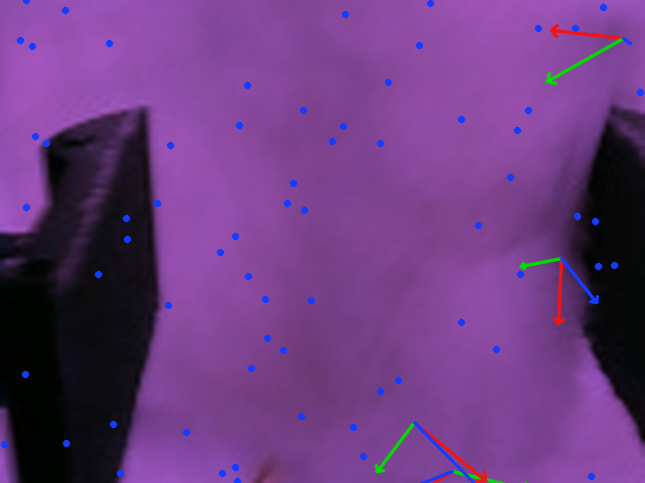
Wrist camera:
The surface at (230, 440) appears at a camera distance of 17.4 cm.
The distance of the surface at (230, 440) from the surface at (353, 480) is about 2.4 cm.
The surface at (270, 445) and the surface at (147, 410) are 2.6 cm apart.
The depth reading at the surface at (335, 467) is 16.7 cm.
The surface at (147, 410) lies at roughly 18.2 cm from the camera.
